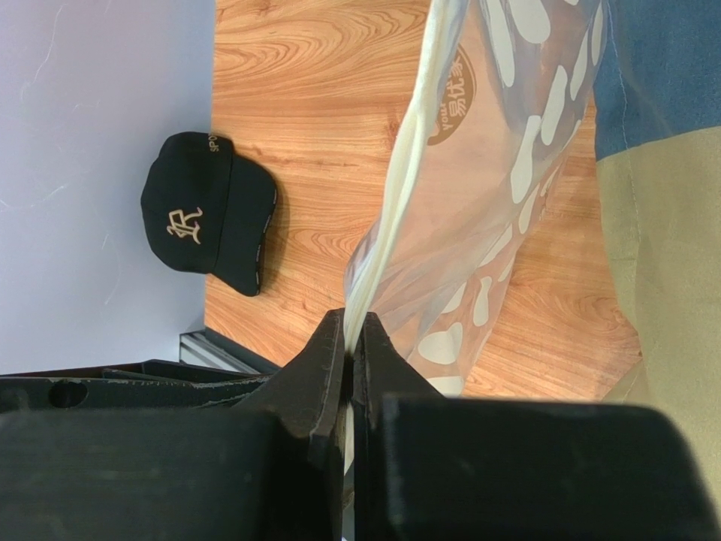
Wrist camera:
Seen from the camera, point (300, 80) lies at a depth of fifty-three centimetres.
Depth-wise, point (229, 152) exceeds point (538, 283) by twenty-four centimetres.
Point (691, 275) and point (137, 76) are sixty-three centimetres apart.
